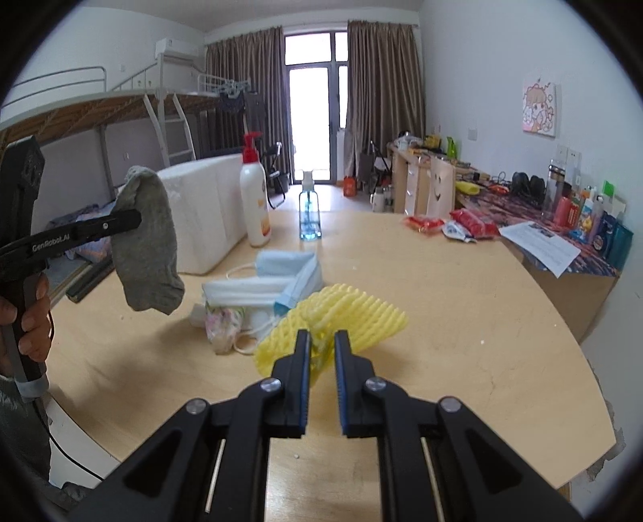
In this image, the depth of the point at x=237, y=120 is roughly 310.3 cm.
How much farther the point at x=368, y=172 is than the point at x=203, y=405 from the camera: 297.9 cm.
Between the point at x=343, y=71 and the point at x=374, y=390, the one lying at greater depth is the point at x=343, y=71.
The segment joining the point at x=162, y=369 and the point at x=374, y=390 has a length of 23.8 cm.
